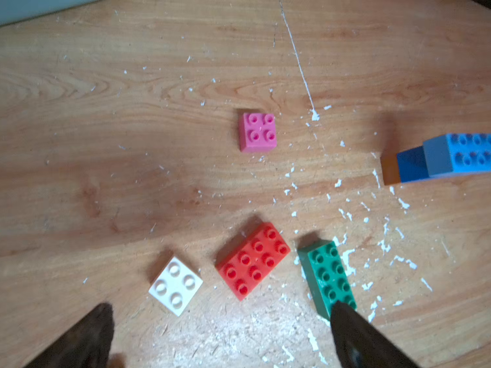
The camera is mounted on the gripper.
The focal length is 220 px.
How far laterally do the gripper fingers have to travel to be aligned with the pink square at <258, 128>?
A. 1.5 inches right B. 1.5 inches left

A

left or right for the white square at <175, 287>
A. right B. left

B

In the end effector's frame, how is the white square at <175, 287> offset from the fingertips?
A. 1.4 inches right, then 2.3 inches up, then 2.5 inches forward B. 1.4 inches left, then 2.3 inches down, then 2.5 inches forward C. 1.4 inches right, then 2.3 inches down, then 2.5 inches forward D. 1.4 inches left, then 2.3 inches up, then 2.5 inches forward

B

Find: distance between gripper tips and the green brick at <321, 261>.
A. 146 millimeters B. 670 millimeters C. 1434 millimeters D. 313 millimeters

A

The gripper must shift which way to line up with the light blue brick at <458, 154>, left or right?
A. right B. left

A

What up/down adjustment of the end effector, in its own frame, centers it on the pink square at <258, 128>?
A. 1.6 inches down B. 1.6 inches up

B

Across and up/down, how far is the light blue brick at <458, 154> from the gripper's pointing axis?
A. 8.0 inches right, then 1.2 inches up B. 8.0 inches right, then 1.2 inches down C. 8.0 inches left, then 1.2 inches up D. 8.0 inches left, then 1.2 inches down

A

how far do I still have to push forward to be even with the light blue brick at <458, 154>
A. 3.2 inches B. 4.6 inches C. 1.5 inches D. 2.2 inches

B

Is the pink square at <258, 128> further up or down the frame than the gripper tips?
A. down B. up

B

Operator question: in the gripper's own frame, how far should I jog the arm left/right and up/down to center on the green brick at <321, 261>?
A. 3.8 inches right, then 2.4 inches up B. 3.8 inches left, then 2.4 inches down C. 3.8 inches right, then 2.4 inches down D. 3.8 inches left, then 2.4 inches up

C

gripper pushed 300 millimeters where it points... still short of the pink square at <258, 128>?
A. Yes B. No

B

